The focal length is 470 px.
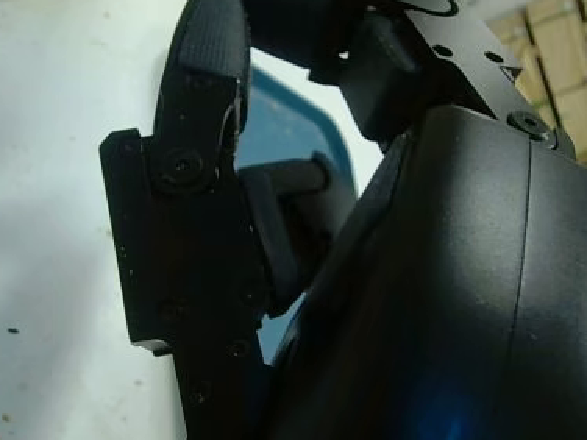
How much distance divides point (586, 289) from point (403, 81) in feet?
0.18

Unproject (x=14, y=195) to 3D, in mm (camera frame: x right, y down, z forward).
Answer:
(-90, -8, 150)

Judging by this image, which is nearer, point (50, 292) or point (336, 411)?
point (336, 411)

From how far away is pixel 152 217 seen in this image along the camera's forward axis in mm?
76

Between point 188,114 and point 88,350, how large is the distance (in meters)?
0.11

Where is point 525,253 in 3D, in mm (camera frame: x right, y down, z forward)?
(31, 4, 63)

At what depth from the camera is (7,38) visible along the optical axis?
0.16 metres

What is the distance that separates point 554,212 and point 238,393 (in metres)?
0.05

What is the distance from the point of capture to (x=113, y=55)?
7.77 inches

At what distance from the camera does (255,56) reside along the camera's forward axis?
274 millimetres

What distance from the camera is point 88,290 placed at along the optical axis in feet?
0.54

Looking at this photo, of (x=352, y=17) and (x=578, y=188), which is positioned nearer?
(x=578, y=188)

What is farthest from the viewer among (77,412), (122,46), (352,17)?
(122,46)

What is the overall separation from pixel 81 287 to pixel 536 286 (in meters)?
0.14

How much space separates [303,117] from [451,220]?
0.26 meters

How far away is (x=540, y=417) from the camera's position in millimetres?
54

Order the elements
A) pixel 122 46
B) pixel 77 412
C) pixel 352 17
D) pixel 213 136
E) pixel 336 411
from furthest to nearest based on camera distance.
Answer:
pixel 122 46
pixel 77 412
pixel 352 17
pixel 213 136
pixel 336 411

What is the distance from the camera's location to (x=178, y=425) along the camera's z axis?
180 millimetres

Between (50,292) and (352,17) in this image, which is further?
(50,292)

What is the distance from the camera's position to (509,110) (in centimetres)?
8.8

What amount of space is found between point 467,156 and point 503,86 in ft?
0.11

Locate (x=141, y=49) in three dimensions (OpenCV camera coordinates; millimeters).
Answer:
(-69, -78, 211)

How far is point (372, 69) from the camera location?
104mm
